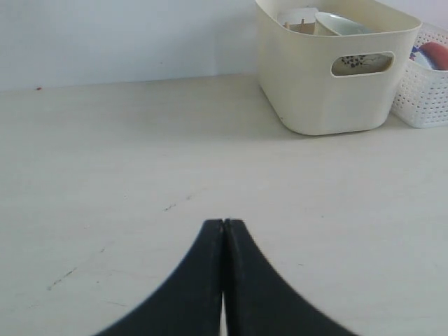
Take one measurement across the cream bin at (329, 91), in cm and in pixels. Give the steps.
Actual span: about 22.5 cm
Edge pixels: (258, 67), (404, 67)
Span in pixels = 404 - 258 = 146 px
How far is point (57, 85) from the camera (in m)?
0.65
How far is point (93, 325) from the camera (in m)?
0.28
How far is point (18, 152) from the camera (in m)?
0.48
